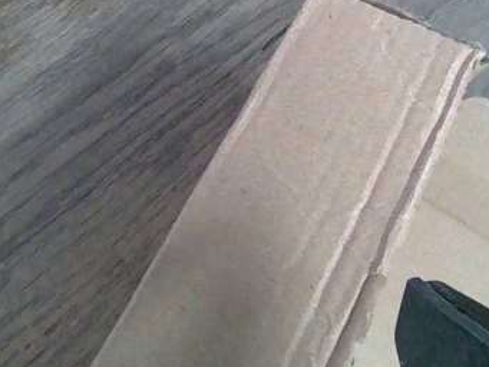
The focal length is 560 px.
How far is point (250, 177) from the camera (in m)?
0.14
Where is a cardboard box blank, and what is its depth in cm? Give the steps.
Location: (224, 340)
Endpoints: (187, 205), (366, 310)
Apparent span = √((366 - 187)² + (310 - 205)²) = 208 px
True span ≈ 4.5 cm
Depth = focal length · true span / apparent span = 560 · 4.5 / 208 = 12.1 cm
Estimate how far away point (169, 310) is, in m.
0.12
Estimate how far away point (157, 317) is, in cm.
12.3
